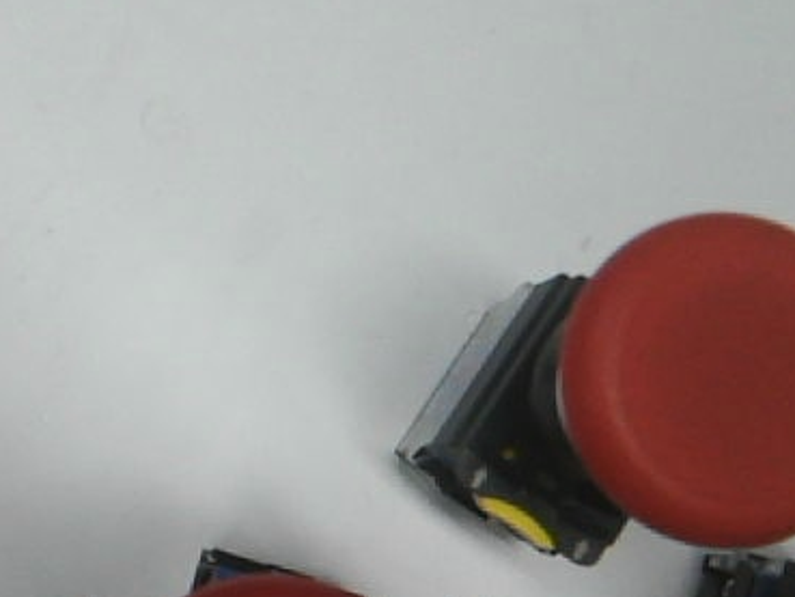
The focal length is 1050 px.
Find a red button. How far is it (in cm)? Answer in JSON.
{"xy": [724, 367], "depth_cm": 11.9}
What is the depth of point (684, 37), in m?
0.204
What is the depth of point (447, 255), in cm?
19.4
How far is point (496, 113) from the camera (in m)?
0.198
